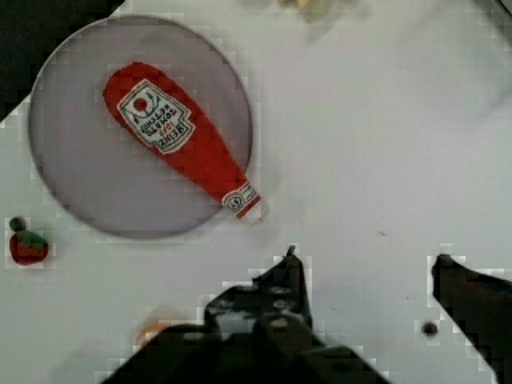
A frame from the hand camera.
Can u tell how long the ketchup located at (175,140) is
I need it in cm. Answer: I make the ketchup located at (175,140) about 21.2 centimeters.
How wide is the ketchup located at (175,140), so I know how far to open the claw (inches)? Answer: Looks like 2.4 inches.
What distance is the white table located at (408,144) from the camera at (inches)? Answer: It's 21.4 inches away.
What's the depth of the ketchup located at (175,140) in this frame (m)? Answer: About 0.499 meters.
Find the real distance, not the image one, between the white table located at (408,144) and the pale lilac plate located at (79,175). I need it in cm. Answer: Roughly 35.9 centimeters in a straight line.
